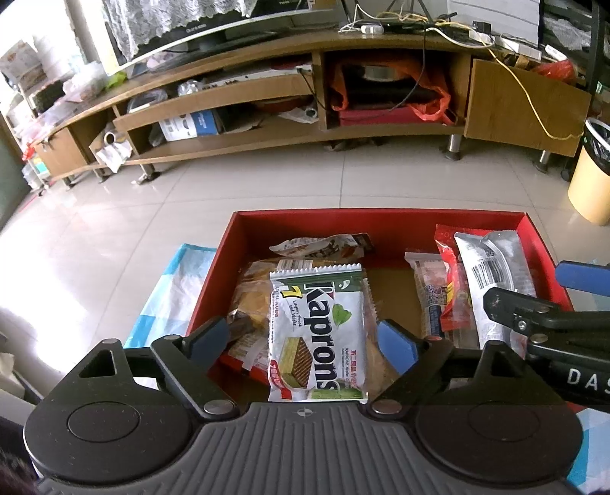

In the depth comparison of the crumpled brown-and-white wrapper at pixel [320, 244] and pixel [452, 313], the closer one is pixel [452, 313].
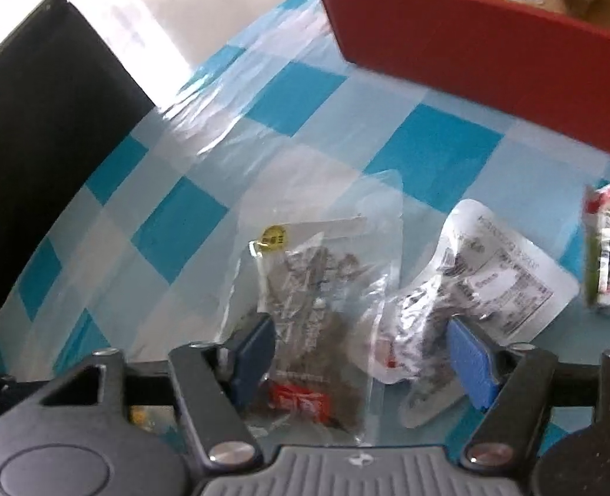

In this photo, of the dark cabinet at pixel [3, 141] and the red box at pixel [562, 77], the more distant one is the dark cabinet.
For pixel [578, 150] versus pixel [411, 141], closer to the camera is pixel [578, 150].
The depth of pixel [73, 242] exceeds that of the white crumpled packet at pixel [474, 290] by 15 cm.
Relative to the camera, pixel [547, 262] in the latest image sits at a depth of 16 cm.
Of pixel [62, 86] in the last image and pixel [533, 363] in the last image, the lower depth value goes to pixel [533, 363] in the last image.
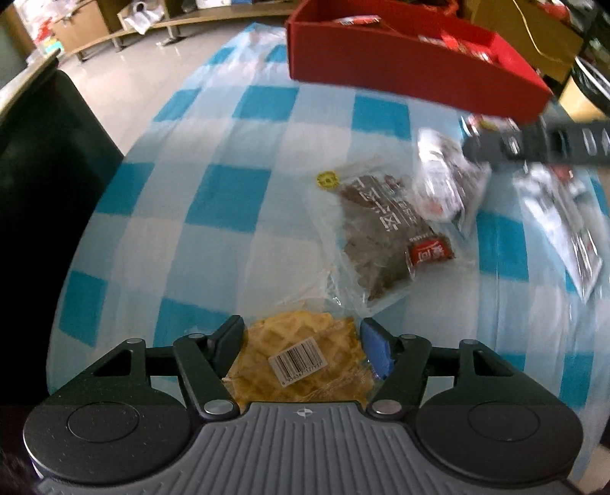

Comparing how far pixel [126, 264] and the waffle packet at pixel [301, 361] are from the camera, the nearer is the waffle packet at pixel [301, 361].
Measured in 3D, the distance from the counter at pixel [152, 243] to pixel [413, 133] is 24 cm.
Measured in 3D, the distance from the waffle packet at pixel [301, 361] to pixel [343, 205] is 11 cm.
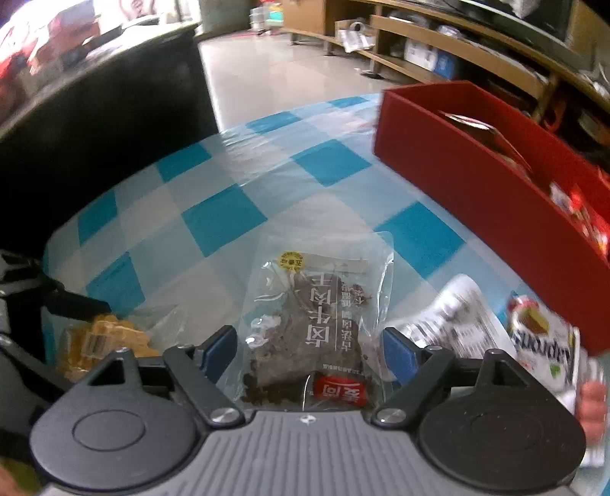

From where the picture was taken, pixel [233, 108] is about 91 cm away.
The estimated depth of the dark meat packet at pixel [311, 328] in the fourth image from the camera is 14 cm.
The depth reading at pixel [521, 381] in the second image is 7 cm.
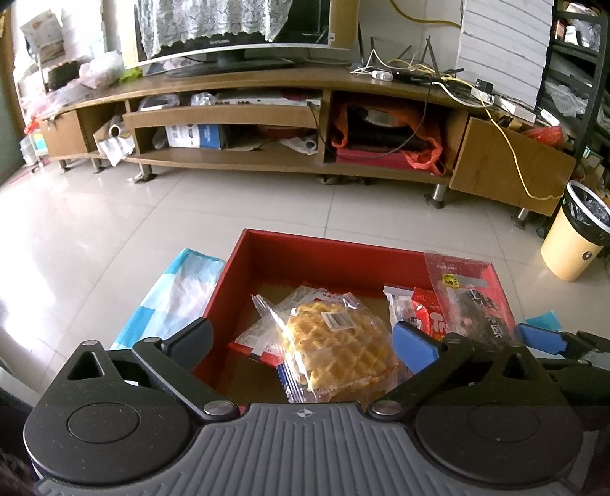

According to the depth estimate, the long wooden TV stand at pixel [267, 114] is 70 cm from the camera.
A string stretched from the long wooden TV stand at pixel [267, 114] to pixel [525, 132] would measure 74 cm.
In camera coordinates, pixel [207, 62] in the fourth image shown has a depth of 136 cm.
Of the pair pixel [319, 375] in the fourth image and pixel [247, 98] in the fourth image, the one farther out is pixel [247, 98] in the fourth image.
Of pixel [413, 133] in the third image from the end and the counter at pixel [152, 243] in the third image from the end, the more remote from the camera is pixel [413, 133] in the third image from the end.
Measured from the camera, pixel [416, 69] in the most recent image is 72 cm away.
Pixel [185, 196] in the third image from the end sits 21 cm from the camera.
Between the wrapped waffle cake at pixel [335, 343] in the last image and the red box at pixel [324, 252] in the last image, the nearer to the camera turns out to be the wrapped waffle cake.
